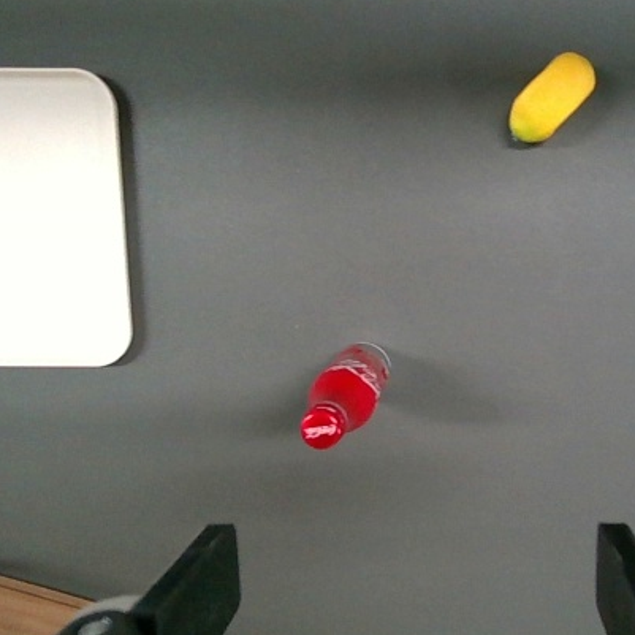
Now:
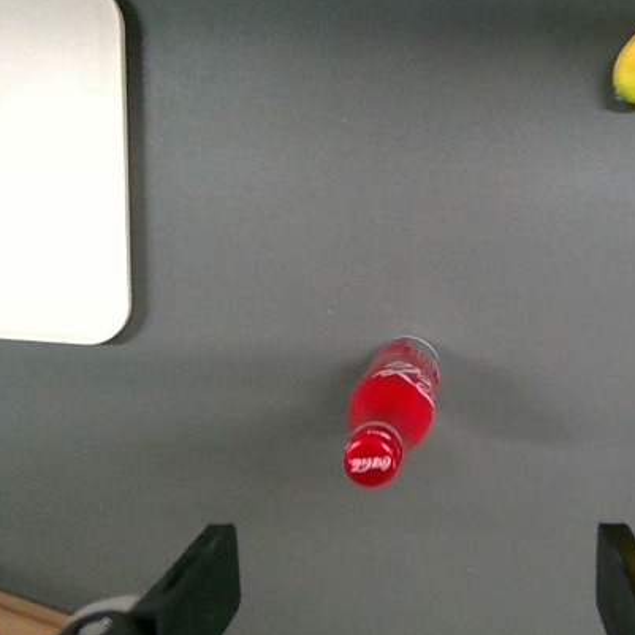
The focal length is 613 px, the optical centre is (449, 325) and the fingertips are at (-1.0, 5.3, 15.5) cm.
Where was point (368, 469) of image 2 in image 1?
[318, 435]
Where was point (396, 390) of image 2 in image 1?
[344, 380]
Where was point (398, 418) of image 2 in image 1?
[345, 401]
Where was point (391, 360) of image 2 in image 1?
[344, 359]
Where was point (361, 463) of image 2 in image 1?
[313, 430]
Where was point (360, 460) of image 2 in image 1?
[312, 428]
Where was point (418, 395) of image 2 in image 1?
[363, 383]
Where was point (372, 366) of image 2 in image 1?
[329, 365]
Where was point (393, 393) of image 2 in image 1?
[341, 382]
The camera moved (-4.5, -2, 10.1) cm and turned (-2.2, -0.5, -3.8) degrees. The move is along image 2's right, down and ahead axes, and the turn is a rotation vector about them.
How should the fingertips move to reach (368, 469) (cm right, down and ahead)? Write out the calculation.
Same point in image 1: (318, 435)
Lens distortion: small
Corrected for the turn = (318, 435) rotated by (2.2, 0.5, 3.8) degrees = (318, 402)
Shift in y = 402 - 469 = -67 px
Pixels from centre = 402 - 325 = 77 px
Depth = (focal length · move down - pixels from centre · move ahead) / shift = (613 · (-2) - 77 · 10.1) / (-67) = (-1226 - 777.7) / (-67) = -2003.7 / (-67) = 29.9 cm
Right of the camera = (x - centre x) · depth / focal length = (368 - 449) · 29.9 / 613 = -4.0 cm
Down from the camera = (y - centre y) · depth / focal length = (469 - 325) · 29.9 / 613 = 7.0 cm
From the fingertips = (right, down, depth) - fingertips = (-4.0, 7.0, 29.9) - (-1.0, 5.3, 15.5) = (-3.0, 1.7, 14.4) cm
Would closing now pinch that exact spot? no
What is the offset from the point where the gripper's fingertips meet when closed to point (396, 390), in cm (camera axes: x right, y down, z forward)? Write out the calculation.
Same point in image 1: (344, 380)
Lens distortion: small
Corrected for the turn = (344, 380) rotated by (2.2, 0.5, 3.8) degrees = (347, 349)
Shift in x = 347 - 396 = -49 px
Pixels from centre = 347 - 449 = -102 px
Depth = (focal length · move right - pixels from centre · move ahead) / shift = (613 · (-4.5) - (-102) · 10.1) / (-49) = (-2758.5 - (-1030.2)) / (-49) = -1728.3 / (-49) = 35.3 cm
Right of the camera = (x - centre x) · depth / focal length = (396 - 449) · 35.3 / 613 = -3.1 cm
Down from the camera = (y - centre y) · depth / focal length = (390 - 325) · 35.3 / 613 = 3.7 cm
From the fingertips = (right, down, depth) - fingertips = (-3.1, 3.7, 35.3) - (-1.0, 5.3, 15.5) = (-2.1, -1.6, 19.8) cm
Would closing now pinch that exact spot? no
